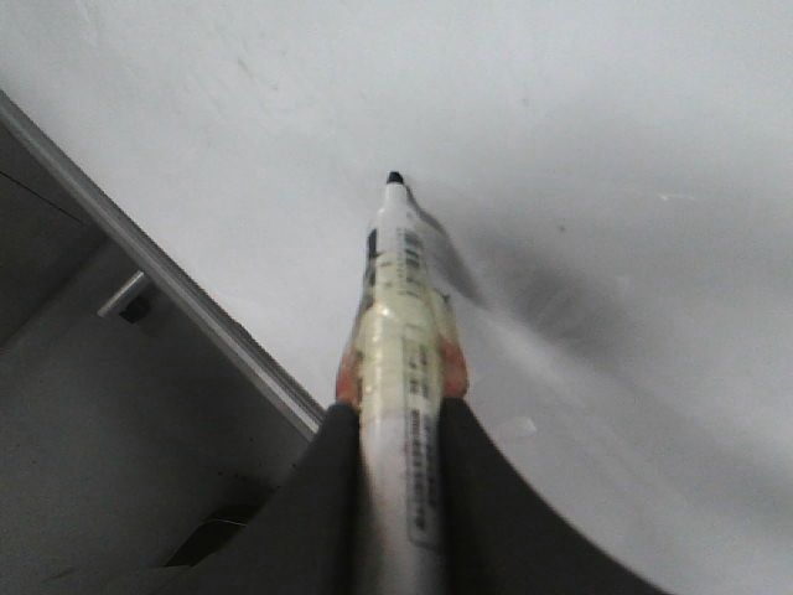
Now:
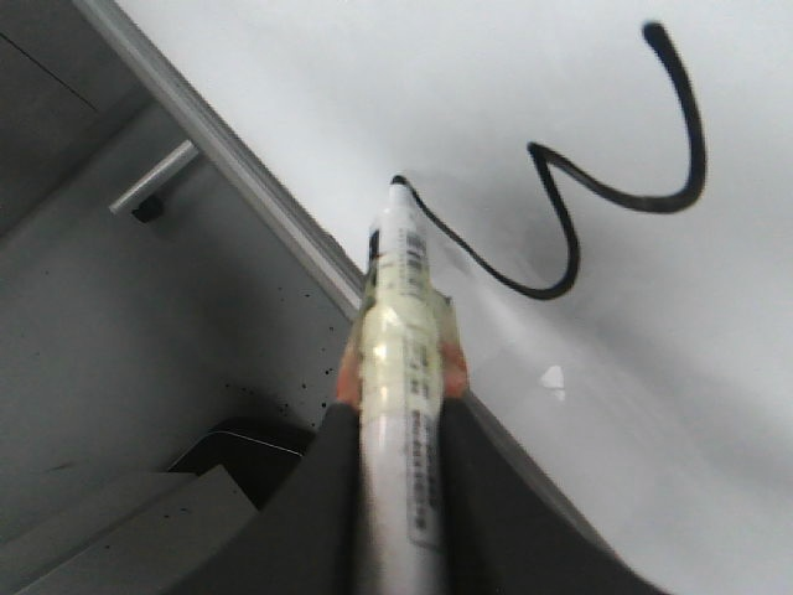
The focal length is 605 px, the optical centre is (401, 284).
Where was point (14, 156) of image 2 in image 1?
[7, 273]
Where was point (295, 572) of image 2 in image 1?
on the gripper
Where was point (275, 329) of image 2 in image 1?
[263, 413]
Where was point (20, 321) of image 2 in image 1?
[17, 430]
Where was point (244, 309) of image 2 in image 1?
[232, 396]
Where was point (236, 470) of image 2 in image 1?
hidden
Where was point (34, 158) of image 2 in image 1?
[26, 272]
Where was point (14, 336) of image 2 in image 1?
[11, 445]
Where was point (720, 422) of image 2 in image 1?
hidden
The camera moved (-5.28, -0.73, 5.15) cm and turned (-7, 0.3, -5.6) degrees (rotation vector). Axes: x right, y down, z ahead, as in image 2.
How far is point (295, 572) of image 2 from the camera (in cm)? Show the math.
Same point in image 1: it moves with the camera, so can't triangulate
Estimated depth ≈ 6.5 cm
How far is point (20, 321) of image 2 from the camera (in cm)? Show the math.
Same point in image 1: (17, 430)
Lens distortion: small
Without the rotation = (17, 430) rotated by (7, -0.3, 5.6) degrees = (11, 317)
Parallax in x = 11 − 20 = -9 px, too small to triangulate
Estimated depth ≈ 119.2 cm
